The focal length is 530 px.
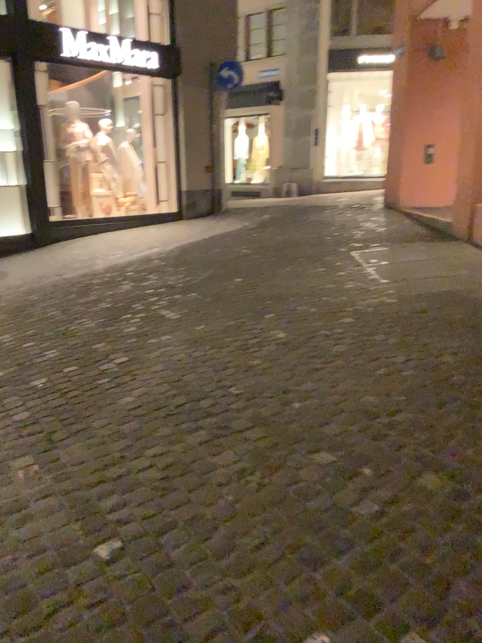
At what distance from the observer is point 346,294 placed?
4.52m

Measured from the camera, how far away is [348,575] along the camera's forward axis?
5.39ft

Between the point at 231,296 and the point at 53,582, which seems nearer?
the point at 53,582

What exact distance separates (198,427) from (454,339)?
1.79m

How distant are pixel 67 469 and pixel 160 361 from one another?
120 centimetres

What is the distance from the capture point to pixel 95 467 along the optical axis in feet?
7.72

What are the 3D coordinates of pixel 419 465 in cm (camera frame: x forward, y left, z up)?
(214, -72, -60)

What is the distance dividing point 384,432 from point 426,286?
8.12ft

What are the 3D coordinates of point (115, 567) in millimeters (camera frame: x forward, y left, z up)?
(1766, 414, -841)

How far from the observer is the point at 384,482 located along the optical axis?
2051 mm

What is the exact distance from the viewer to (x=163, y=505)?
81.0 inches

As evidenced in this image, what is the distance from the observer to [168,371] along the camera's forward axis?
331cm

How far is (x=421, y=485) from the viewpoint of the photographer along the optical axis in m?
2.01

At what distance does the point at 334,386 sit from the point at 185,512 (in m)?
1.18

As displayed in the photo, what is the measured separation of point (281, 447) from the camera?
237 centimetres

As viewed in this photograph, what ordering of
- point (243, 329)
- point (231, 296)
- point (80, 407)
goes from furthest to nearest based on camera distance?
point (231, 296), point (243, 329), point (80, 407)

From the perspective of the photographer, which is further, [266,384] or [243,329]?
[243,329]

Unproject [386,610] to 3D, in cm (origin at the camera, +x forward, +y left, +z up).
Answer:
(151, -42, -84)

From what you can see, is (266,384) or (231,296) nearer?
(266,384)

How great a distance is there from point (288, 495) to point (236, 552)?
0.35 m

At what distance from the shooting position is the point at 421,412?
8.30 ft

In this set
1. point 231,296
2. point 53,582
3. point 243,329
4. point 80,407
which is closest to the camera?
point 53,582

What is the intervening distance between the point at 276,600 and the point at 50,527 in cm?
92
